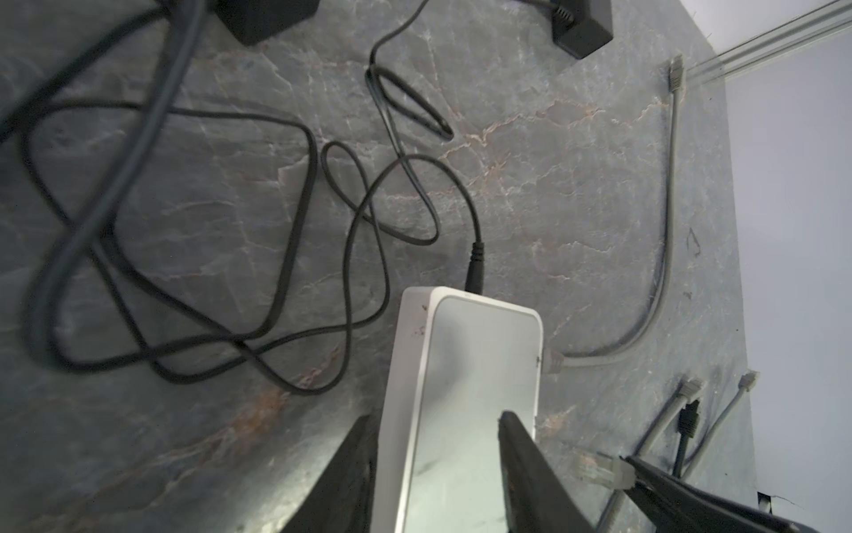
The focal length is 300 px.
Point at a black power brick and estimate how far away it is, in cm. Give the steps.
Location: (581, 19)
Edges: (552, 29), (612, 29)
Size in the image = 612 - 552 = 60 px
Real size: about 3.8 cm
Distance from the camera = focal length * real size / size in the image = 300 * 3.8 / 60 = 19.0 cm
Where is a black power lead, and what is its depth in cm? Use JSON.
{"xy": [90, 237], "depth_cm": 7.8}
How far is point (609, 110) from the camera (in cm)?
25.1
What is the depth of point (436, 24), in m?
0.150
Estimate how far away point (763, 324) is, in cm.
47.8
